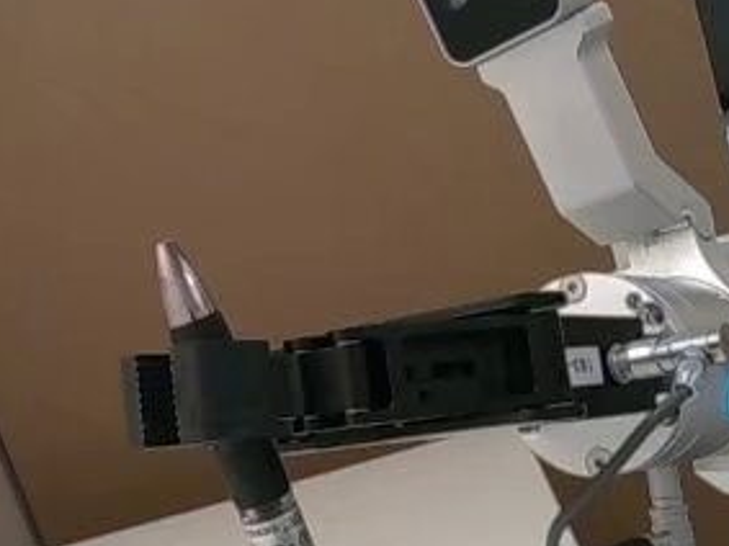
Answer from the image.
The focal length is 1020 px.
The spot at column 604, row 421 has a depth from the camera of 295mm.
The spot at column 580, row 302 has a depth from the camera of 304mm.
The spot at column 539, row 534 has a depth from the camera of 690mm.
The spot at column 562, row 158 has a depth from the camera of 335mm.
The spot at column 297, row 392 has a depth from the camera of 200mm.
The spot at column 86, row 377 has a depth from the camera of 922mm.
